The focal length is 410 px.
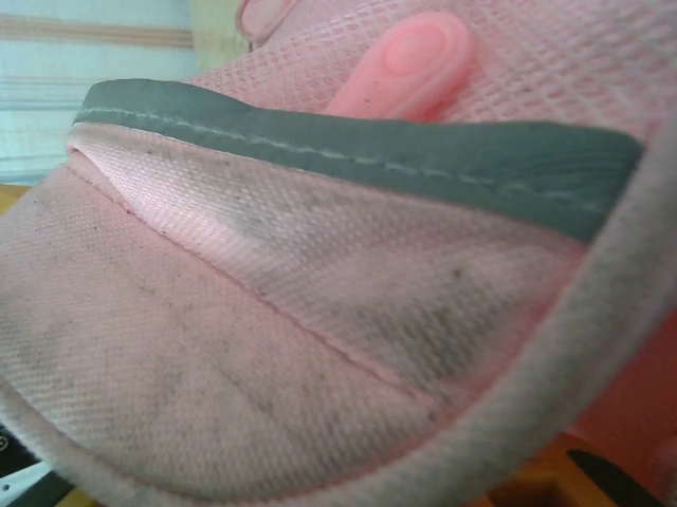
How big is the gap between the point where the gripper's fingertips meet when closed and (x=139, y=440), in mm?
48

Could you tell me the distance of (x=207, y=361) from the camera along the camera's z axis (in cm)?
6.1

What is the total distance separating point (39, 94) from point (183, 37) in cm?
25.0

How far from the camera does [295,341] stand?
0.062 meters

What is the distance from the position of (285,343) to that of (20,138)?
779 millimetres

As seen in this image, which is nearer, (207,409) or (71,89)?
(207,409)

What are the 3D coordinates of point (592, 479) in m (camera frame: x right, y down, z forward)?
(0.035, 0.031, 0.056)

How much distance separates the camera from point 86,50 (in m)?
0.664

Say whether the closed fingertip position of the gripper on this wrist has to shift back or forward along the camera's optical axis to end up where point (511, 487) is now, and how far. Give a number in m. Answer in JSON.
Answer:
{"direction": "back", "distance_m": 0.036}

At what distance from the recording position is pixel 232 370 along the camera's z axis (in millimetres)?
61

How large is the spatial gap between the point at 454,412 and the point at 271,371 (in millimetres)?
26

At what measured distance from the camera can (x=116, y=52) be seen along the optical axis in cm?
68.4

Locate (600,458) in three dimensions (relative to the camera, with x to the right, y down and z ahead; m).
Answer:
(0.039, 0.031, 0.061)

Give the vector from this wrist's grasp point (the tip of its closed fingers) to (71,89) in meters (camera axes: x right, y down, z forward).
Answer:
(-0.435, -0.299, 0.566)

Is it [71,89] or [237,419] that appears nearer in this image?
[237,419]

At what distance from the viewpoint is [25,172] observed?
0.644m

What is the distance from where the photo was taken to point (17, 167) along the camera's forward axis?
2.096 ft

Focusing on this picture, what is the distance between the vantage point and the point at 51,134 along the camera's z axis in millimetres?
654

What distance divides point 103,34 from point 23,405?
0.796 meters

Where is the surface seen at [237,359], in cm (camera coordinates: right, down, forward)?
(-1.5, 1.6, 6.1)

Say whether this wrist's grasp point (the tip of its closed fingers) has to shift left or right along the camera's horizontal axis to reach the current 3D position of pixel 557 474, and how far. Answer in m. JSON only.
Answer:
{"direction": "right", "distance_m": 0.030}

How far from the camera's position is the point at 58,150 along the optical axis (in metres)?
0.661

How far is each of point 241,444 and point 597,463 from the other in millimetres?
52

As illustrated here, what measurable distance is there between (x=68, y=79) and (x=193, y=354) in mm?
783
